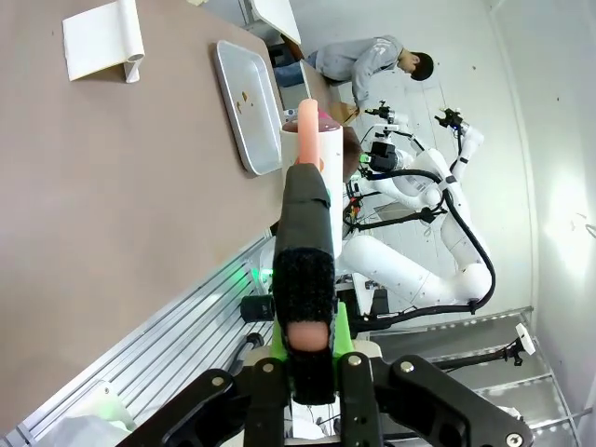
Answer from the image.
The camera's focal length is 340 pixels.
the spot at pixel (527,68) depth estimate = 246.9cm.
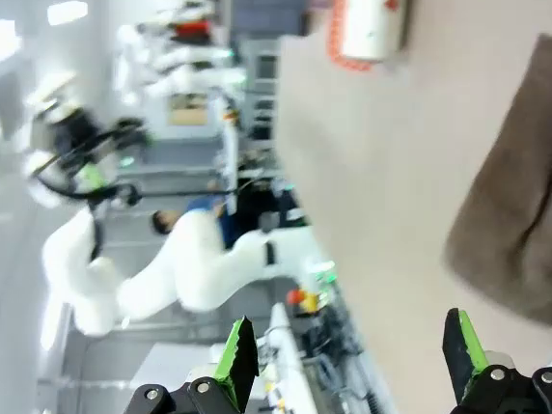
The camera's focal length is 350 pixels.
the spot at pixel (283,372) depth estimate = 101.7cm.
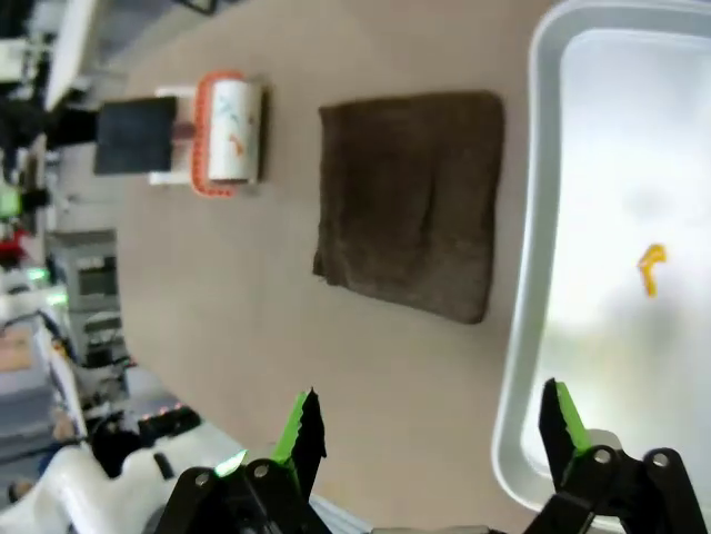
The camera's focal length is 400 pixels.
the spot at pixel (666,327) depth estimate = 19.8cm.
